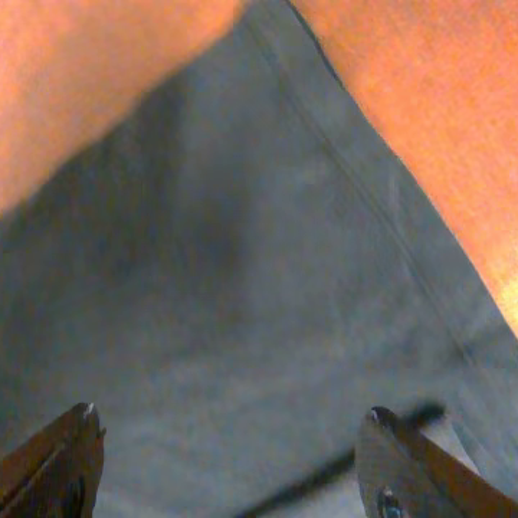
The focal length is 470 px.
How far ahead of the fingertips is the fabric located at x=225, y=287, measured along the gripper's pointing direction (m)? 0.162
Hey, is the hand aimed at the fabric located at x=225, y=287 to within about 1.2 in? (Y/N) N
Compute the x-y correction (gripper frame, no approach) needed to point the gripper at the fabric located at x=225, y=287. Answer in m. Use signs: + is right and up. [-0.003, -0.054]
